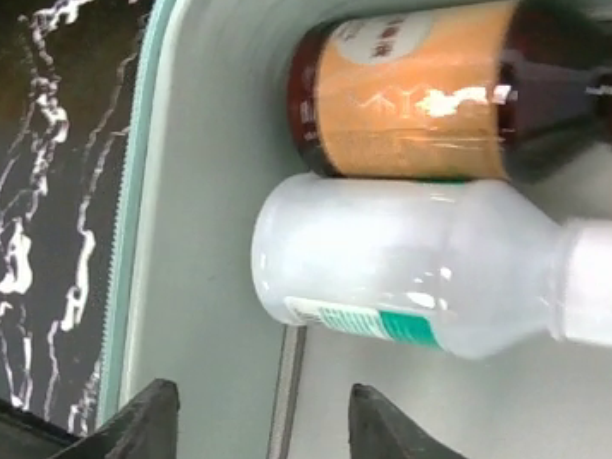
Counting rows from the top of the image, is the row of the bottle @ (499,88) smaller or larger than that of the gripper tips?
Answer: smaller
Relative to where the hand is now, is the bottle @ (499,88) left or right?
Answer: right
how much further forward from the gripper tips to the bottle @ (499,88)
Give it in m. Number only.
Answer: 0.055
